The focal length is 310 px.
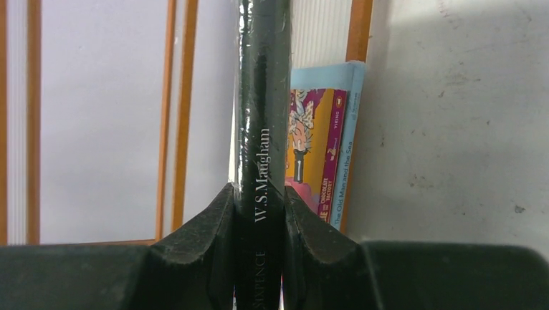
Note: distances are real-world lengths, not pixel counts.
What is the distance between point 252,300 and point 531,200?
156 mm

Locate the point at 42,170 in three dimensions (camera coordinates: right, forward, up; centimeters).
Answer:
(-43.0, 55.9, -2.9)

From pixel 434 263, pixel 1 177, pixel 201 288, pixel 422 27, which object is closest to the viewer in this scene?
pixel 434 263

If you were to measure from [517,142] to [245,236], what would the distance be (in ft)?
0.53

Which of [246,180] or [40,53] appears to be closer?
[246,180]

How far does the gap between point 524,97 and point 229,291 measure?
182mm

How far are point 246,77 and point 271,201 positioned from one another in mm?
43

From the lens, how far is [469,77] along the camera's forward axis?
199mm

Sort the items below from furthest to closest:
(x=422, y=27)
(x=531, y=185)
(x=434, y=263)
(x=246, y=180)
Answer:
(x=422, y=27) > (x=531, y=185) > (x=246, y=180) > (x=434, y=263)

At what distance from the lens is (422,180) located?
8.96 inches

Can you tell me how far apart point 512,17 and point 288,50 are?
15.8cm

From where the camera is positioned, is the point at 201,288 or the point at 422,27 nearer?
the point at 201,288

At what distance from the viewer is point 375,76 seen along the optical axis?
0.27 m

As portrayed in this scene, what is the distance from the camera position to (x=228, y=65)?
0.68 meters

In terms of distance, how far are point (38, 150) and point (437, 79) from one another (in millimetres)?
643

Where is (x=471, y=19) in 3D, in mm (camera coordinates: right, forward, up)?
(125, 199, 86)

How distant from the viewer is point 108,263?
0.106 feet

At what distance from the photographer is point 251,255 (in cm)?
11.0

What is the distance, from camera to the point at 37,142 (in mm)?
551

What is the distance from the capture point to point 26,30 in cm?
52.5

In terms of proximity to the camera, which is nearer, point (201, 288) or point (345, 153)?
point (201, 288)

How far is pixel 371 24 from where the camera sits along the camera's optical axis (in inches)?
11.04

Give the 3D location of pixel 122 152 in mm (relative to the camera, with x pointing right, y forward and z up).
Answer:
(-304, 611, 6)
